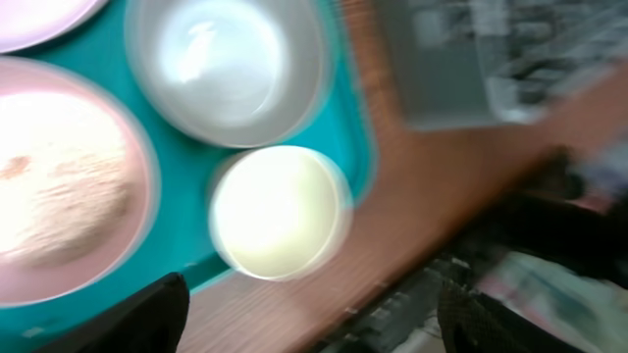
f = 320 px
What's the distance between the cup @ (280, 212) and the rice bowl @ (59, 196)? Answer: ~13.1 cm
Find the distance between the surface at (32, 28) and the surface at (57, 317). Answer: ~18.0 cm
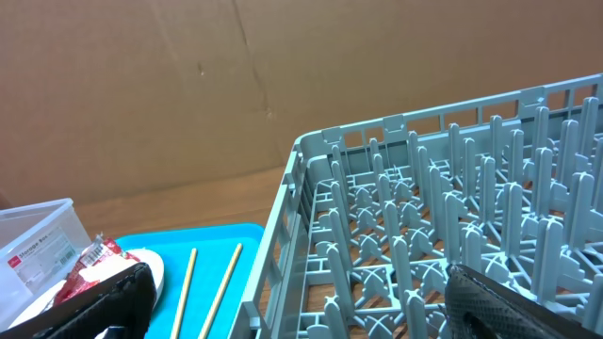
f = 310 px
What's the distance between the surface at (493, 33) and the chopsticks @ (224, 282)? Answer: ~56.3 cm
Find the distance between the surface at (268, 106) and the surface at (237, 15). Answer: ~16.7 cm
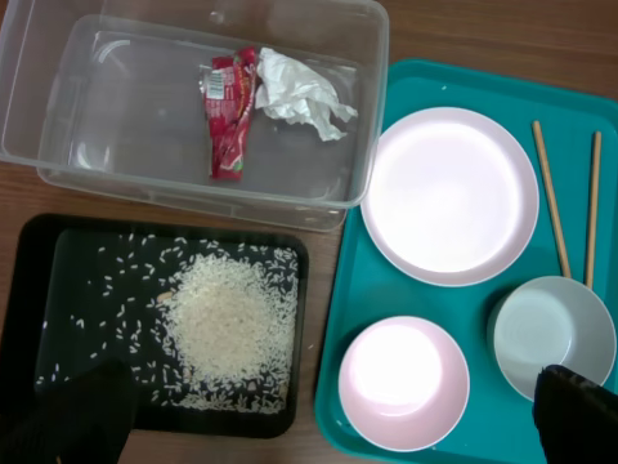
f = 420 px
What's the distance between the black tray @ (23, 297) and the white rice @ (227, 321)? Answer: ~19.1 cm
Find the distance between the white bowl @ (403, 384) and the grey bowl @ (556, 338). Answer: ~17.0 cm
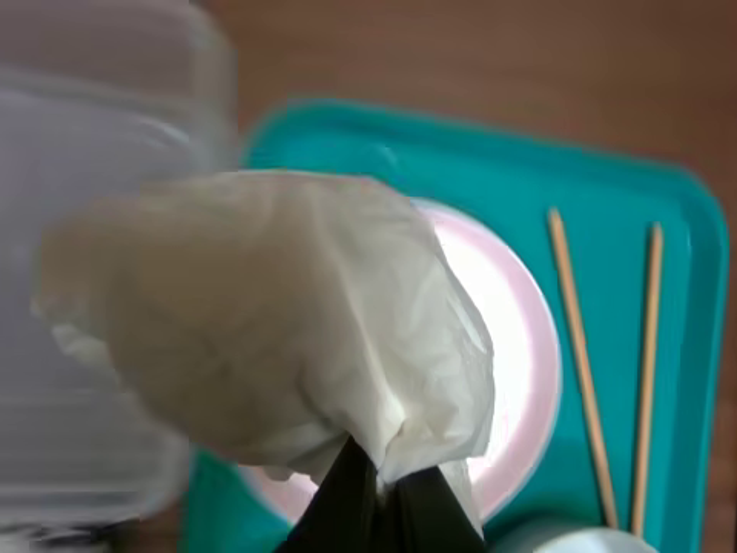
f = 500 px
What's the distance between the surface at (711, 264) and the crumpled napkin @ (263, 338)? Answer: ~31.9 cm
Find the distance between the surface at (687, 507) and the surface at (401, 337). Answer: ~32.1 cm
